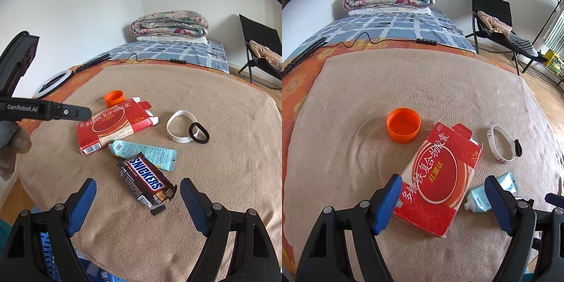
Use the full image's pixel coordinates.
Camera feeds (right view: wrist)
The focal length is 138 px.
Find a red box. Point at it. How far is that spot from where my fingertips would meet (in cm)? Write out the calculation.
Where the fingertips would meet: at (442, 176), depth ≈ 13.1 cm
Red box: at (439, 176), depth ≈ 15.4 cm
Forward = object depth - fingertip depth = 15.4 - 13.1 = 2.3 cm
Right of the fingertips ≈ -0.3 cm
Down from the fingertips ≈ 0.6 cm
Straight-line distance = √(forward² + right² + down²) = √(2.3² + (-0.3)² + 0.6²) = 2.4 cm
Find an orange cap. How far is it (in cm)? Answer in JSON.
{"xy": [403, 128], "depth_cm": 18.9}
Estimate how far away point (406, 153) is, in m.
0.175
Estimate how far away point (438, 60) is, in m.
0.294
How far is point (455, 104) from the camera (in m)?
0.243
